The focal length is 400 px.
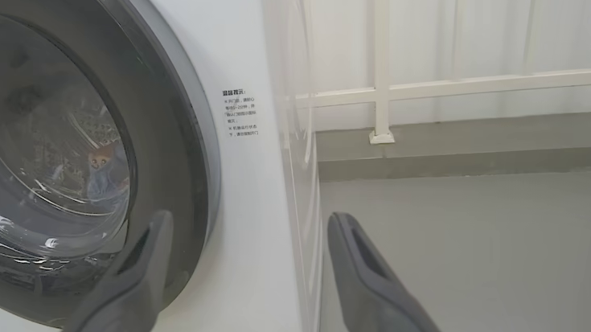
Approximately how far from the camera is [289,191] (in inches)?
15.85

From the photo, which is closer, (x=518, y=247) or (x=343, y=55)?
(x=518, y=247)

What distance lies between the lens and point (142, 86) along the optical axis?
12.05 inches

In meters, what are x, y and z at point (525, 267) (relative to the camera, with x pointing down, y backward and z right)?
(0.191, -0.801, 0.428)

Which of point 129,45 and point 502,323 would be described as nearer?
point 129,45

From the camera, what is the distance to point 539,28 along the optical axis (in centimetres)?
103.8

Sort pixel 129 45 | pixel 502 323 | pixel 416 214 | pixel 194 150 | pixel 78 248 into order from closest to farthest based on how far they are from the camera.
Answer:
pixel 129 45
pixel 194 150
pixel 78 248
pixel 502 323
pixel 416 214

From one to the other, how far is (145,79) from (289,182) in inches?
6.94

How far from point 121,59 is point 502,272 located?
30.53 inches

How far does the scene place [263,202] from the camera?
0.40 m

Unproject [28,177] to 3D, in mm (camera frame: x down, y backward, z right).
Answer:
(17, -500, -374)

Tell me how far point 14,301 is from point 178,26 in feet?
1.31

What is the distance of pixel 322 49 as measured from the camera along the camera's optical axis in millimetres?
1088

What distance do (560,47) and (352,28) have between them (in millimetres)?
514

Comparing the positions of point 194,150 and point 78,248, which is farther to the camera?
point 78,248

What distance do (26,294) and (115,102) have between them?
0.29 m

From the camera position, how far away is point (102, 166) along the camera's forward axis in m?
0.52

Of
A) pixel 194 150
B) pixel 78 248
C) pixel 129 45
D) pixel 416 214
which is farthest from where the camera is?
pixel 416 214

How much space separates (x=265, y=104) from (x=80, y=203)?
0.33 meters

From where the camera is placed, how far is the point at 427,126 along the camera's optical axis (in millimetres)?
1215

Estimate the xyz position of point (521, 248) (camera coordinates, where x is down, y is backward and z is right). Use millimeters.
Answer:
(166, -853, 448)

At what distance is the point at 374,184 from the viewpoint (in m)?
1.11

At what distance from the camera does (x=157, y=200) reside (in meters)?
0.36
